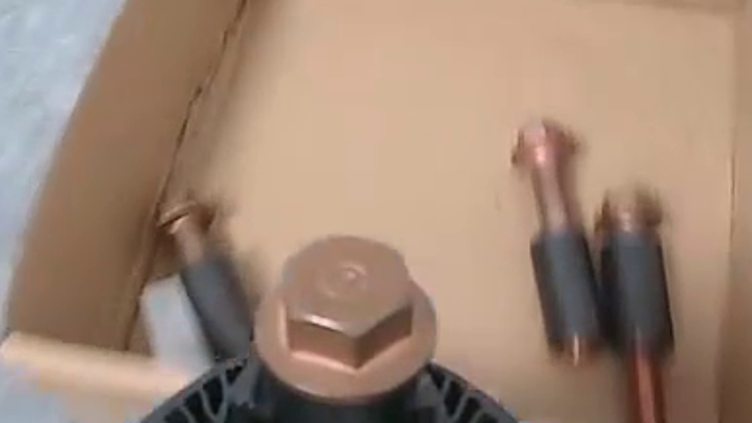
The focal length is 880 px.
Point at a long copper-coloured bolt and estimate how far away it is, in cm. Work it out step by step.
Position in the image: (632, 254)
Opposite edges: (606, 320), (672, 314)
Apparent span = √((672 − 606)² + (320 − 314)²) = 66 px
Real span ≈ 1.9 cm
Distance from the camera = focal length × real span ÷ apparent span = 880 × 1.9 ÷ 66 = 25.3 cm
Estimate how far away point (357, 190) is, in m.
0.304
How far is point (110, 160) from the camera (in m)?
0.259
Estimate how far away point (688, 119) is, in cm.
30.8
